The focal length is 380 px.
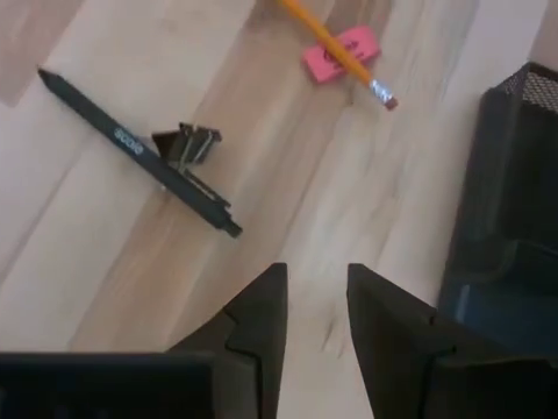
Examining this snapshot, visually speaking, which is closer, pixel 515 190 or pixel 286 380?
pixel 286 380

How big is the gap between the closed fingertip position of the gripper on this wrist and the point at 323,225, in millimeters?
107

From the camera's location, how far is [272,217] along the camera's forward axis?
0.212 m

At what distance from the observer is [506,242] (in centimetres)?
17.4

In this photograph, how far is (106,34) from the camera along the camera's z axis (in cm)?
21.9

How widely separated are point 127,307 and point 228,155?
0.098 metres

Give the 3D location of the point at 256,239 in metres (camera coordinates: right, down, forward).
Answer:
(-0.012, 0.016, 0.209)

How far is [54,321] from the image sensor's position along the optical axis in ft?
0.620

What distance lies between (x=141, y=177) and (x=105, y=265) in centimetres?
5.1

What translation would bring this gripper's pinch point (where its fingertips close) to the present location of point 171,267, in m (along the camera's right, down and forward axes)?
(-0.068, 0.012, 0.092)

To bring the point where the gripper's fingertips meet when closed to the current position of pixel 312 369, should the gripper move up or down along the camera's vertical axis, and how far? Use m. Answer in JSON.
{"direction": "down", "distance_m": 0.066}

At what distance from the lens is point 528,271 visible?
18.3 centimetres

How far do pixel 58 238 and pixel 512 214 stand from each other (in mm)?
257

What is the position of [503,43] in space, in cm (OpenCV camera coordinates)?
(15.1, -11.1, 25.0)

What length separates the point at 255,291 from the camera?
0.084 meters

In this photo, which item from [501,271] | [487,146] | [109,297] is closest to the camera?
[501,271]

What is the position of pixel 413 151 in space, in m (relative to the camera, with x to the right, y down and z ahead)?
(0.082, -0.035, 0.229)

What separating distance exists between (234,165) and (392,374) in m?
0.160

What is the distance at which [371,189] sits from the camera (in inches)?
8.74

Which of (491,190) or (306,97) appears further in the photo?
(306,97)

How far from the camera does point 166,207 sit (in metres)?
0.206

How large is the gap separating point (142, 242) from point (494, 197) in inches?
7.26

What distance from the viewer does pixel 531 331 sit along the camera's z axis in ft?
0.712

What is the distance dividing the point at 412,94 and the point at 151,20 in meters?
0.165

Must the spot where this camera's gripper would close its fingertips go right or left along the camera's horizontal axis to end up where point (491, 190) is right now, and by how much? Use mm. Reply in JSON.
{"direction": "right", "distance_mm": 100}

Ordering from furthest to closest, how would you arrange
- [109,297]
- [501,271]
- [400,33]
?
[400,33], [109,297], [501,271]
